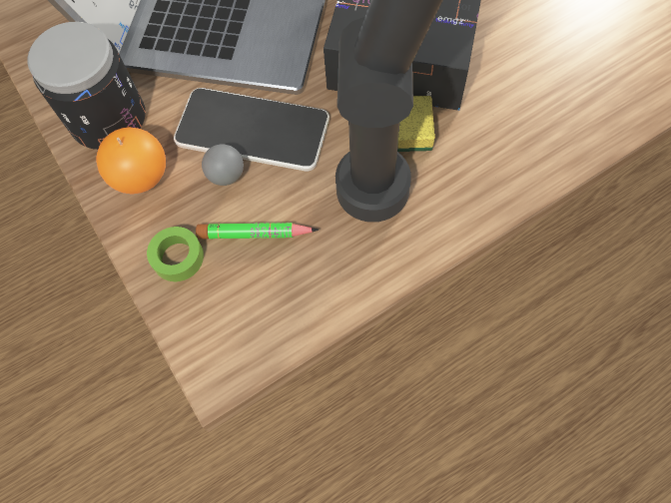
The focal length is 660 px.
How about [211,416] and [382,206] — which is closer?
[211,416]

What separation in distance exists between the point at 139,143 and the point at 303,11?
0.870ft

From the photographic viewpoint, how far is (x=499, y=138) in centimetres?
71.4

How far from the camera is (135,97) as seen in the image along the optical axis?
2.317ft

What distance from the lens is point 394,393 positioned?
4.575 ft

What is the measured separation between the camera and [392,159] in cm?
61.1

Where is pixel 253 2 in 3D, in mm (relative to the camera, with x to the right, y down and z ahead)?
(-98, -297, 790)

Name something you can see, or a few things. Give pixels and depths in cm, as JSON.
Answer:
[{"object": "phone", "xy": [254, 128], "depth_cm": 72.3}, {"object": "ball", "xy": [222, 165], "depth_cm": 66.9}, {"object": "jar", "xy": [85, 82], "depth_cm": 63.2}]

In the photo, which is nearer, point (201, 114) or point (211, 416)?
point (211, 416)

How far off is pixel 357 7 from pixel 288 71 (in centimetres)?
10.5

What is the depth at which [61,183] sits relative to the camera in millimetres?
1636

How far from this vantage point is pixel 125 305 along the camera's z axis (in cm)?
149.9

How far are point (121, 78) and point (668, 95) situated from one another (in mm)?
586

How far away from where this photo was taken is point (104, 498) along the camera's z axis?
52.57 inches

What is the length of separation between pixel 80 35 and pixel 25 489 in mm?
1055

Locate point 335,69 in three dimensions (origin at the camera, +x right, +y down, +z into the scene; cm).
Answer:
(0.0, -19.6, 71.3)

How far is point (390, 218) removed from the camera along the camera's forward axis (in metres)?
0.68
